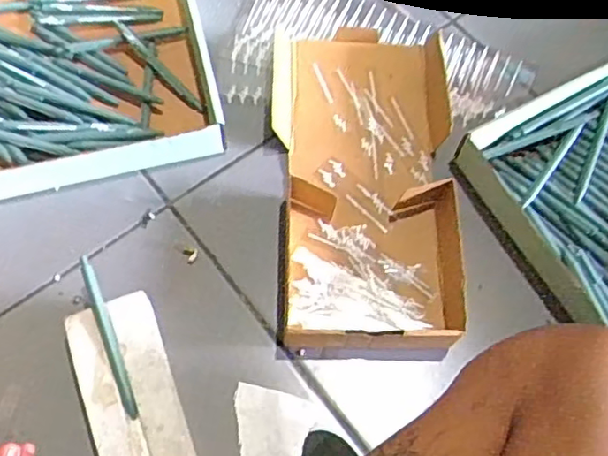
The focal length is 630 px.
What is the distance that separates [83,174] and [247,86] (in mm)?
200

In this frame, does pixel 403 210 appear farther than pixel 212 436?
Yes

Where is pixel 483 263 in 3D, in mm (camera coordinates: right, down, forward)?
(178, 35, 625)

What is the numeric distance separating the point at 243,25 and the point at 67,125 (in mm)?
230

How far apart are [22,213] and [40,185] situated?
0.106 feet

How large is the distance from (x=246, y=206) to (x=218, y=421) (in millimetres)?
208

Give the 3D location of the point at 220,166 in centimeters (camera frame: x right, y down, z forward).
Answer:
(-8.6, -6.3, 64.7)

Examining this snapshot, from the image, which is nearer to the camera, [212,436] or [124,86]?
[212,436]

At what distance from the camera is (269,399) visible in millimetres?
557

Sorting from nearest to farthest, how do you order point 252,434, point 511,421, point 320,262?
1. point 511,421
2. point 252,434
3. point 320,262

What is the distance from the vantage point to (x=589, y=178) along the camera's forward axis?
626 millimetres

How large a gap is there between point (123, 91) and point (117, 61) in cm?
3.7

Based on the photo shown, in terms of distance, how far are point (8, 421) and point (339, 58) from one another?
1.608 ft

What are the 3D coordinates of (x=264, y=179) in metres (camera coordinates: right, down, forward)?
(-0.040, -0.049, 0.641)

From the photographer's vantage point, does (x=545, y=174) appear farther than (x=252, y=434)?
Yes

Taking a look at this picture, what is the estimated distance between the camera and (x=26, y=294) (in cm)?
58.8

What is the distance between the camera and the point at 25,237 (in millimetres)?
605

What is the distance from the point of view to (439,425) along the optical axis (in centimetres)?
44.1

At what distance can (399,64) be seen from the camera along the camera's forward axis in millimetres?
705

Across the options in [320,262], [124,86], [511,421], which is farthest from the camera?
[124,86]

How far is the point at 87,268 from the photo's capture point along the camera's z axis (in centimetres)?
54.7

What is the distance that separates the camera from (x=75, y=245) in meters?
0.607

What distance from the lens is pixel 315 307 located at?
592mm
